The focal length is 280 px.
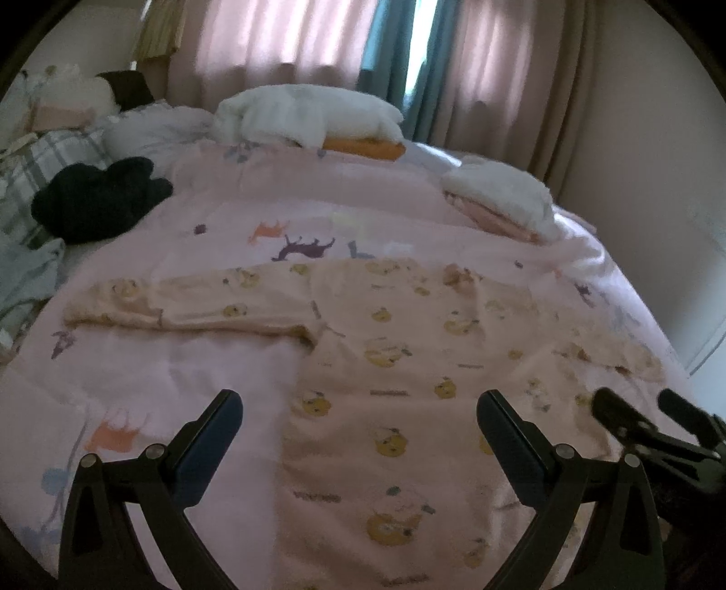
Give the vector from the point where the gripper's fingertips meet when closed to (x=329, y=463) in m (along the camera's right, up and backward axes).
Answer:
(-0.022, -0.067, -0.038)

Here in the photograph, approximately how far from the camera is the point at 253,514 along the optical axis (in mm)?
134

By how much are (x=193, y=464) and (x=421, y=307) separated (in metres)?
0.29

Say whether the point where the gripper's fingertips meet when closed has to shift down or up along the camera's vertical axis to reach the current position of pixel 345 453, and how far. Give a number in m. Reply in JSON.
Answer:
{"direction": "down", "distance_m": 0.064}

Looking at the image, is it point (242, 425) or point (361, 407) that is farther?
point (361, 407)

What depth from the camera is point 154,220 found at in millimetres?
390

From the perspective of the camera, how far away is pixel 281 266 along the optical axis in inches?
13.26

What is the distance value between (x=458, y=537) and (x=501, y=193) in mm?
596

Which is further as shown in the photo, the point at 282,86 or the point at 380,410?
the point at 282,86

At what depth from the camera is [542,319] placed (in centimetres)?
34.5

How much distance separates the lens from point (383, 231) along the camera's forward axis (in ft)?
1.50

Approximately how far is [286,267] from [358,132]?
1.621ft

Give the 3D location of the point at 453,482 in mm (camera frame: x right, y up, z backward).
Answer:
(65, -122, -167)

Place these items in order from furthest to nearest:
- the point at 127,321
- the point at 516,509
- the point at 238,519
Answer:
1. the point at 127,321
2. the point at 516,509
3. the point at 238,519

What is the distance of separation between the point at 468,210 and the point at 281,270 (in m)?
0.42

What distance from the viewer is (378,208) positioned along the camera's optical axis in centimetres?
52.9

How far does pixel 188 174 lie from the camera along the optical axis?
1.678 ft

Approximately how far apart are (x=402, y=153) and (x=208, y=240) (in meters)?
0.55

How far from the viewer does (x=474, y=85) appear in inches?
35.95

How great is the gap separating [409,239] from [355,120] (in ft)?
1.29

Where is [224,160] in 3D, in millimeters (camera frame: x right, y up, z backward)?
(-319, 348, -527)

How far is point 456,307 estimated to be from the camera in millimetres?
334

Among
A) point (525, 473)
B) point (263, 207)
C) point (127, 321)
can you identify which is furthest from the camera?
point (263, 207)

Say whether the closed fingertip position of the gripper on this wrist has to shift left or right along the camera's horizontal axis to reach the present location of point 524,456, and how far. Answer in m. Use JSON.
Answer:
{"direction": "right", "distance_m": 0.048}

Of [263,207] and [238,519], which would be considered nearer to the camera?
[238,519]

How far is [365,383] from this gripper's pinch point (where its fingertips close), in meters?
0.10

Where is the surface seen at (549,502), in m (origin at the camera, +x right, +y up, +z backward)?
(0.044, -0.045, -0.043)
